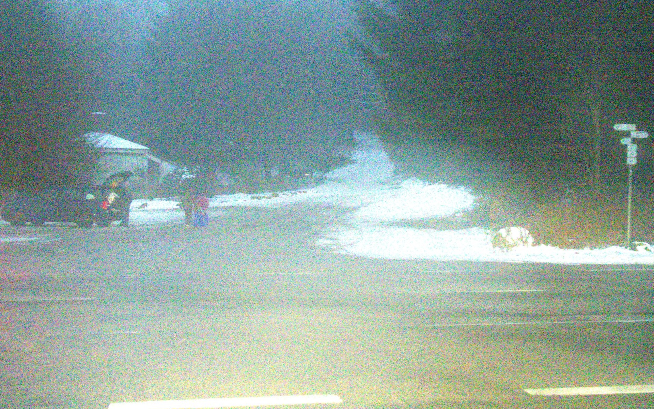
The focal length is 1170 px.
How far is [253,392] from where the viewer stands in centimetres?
818

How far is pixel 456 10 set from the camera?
134 ft

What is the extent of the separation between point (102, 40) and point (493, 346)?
36533mm

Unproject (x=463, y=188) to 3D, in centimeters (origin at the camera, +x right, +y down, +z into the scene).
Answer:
(485, -39, 4091)

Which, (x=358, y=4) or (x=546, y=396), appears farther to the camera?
(x=358, y=4)

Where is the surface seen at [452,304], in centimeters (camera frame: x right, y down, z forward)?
(155, 125, 1416)

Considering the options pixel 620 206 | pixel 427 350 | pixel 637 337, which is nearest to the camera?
pixel 427 350

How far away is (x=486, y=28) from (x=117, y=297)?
25477 mm

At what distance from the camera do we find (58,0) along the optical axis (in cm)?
4417

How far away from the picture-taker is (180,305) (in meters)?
13.9

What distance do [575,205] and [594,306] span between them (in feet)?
45.9

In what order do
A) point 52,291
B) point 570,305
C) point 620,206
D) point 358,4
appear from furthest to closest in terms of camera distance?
point 358,4
point 620,206
point 52,291
point 570,305

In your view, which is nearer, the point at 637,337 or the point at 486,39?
the point at 637,337

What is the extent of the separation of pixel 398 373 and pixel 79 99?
37.2 meters

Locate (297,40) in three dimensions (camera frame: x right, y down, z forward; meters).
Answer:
(-1.68, -9.73, 71.68)

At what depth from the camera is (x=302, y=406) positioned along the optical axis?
7833mm

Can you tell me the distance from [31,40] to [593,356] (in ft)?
107

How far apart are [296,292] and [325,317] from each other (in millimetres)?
2876

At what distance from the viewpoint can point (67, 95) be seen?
146 ft

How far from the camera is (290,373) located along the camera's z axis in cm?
912

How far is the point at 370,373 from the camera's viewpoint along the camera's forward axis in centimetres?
923

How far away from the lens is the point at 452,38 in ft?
159

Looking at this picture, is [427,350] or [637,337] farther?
[637,337]
